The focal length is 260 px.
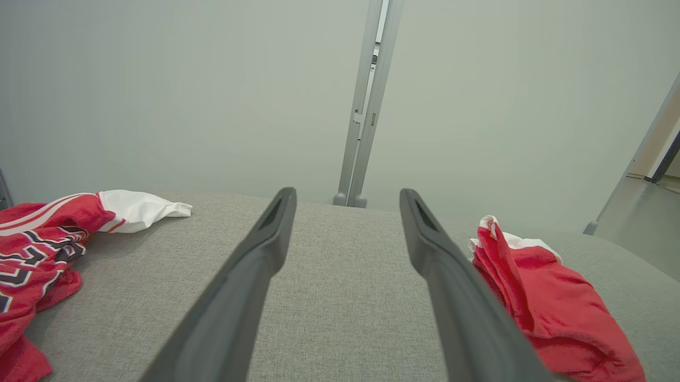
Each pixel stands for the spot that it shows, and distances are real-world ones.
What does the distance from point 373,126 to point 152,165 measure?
25.64 inches

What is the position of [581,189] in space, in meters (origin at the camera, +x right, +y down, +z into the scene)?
(0.880, 0.024, 0.908)

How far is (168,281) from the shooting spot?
10.64 inches

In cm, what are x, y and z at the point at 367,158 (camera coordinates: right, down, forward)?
(8.5, -7.5, 79.1)

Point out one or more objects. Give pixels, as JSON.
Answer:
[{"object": "jersey", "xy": [48, 239]}]

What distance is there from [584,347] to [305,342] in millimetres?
266

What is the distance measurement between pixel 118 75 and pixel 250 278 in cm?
83.7

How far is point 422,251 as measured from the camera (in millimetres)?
79

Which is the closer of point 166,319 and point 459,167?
point 166,319

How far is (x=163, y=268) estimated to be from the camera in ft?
0.935

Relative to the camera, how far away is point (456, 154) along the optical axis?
80.9 centimetres

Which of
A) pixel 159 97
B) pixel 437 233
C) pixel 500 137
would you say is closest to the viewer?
pixel 437 233

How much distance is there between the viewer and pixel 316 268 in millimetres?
317

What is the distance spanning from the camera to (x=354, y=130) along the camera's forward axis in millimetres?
755

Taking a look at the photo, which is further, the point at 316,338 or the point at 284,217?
the point at 316,338

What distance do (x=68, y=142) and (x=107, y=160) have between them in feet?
0.347

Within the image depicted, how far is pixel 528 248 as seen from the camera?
0.320m

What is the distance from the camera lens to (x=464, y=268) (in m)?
0.069
